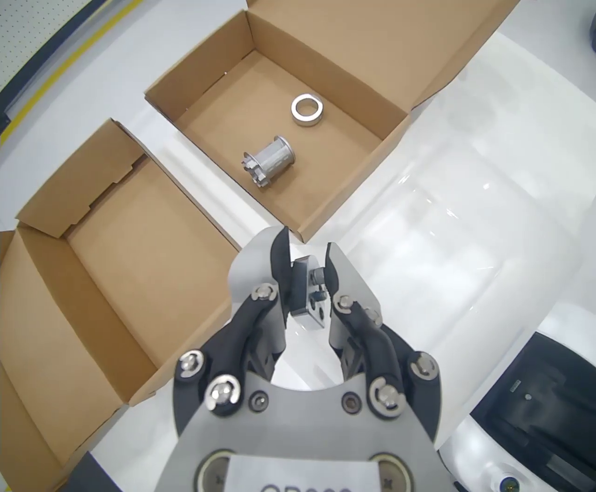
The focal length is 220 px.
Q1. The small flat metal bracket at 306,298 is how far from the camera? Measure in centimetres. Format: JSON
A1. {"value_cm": 11.9}

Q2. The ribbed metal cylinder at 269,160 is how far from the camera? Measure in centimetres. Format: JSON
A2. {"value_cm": 28.8}

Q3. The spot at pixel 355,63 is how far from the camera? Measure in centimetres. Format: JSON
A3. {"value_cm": 27.0}

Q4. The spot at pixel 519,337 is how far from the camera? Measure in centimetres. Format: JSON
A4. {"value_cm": 27.8}

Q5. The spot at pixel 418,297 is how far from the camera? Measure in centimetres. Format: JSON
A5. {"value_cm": 30.0}

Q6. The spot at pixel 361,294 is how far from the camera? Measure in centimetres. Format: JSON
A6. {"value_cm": 9.8}

